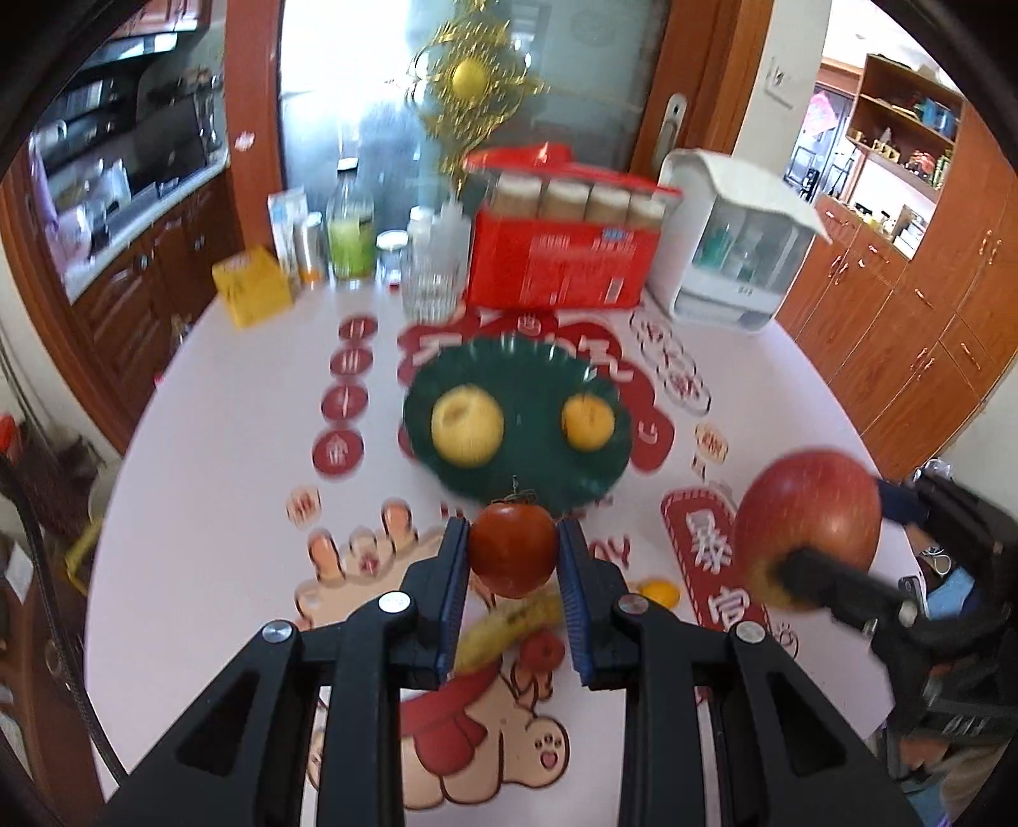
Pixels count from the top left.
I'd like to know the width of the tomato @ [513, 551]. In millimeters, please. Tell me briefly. Around 30 millimetres, I'd say.
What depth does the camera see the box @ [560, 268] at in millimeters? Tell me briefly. Its depth is about 500 millimetres.
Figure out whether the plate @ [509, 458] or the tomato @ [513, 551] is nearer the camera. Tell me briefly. Closer: the tomato
